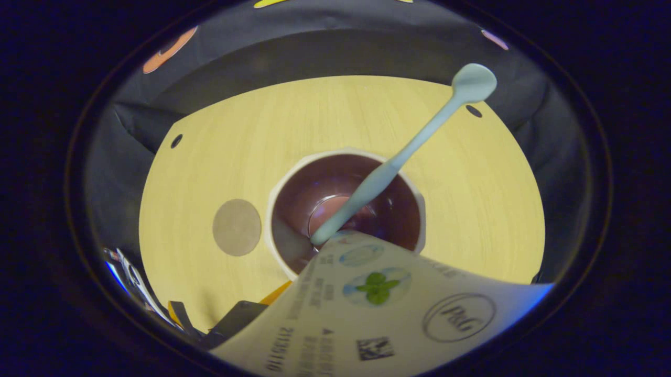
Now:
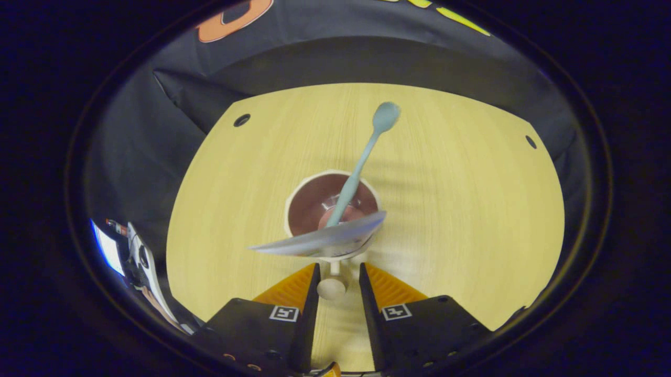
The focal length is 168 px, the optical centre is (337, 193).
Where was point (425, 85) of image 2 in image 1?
[340, 72]
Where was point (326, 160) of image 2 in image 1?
[226, 169]
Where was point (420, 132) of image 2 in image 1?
[315, 122]
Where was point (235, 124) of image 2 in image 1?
[171, 146]
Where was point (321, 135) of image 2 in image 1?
[226, 146]
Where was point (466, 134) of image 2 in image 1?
[380, 112]
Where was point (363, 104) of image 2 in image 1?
[266, 107]
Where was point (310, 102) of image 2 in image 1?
[226, 114]
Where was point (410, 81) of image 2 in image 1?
[322, 71]
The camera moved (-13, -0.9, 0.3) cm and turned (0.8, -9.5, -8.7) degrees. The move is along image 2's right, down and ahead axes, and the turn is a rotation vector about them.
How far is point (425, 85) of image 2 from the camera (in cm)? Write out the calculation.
Match in image 1: (340, 72)
Lens distortion: too large to triangulate
Estimated depth ≈ 33.1 cm
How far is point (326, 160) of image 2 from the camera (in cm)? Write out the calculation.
Match in image 1: (226, 169)
Lens distortion: too large to triangulate
Estimated depth ≈ 28.2 cm
